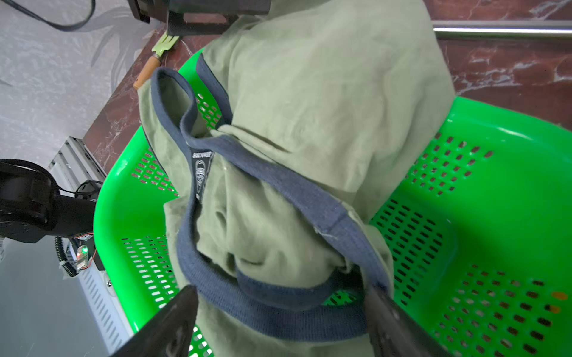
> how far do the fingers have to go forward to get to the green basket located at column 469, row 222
72 mm.
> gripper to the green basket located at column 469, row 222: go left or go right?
Right, as far as I can tell.
